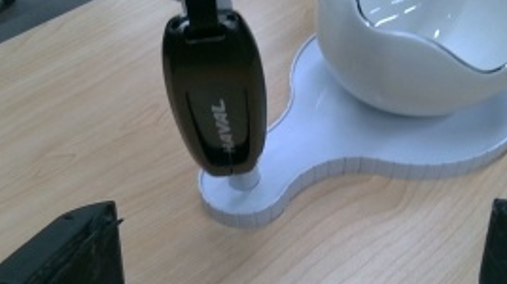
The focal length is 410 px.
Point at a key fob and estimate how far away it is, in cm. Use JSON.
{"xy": [210, 57], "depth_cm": 15.5}
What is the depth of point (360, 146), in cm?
26.4
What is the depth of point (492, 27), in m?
0.27
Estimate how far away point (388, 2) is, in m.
0.29
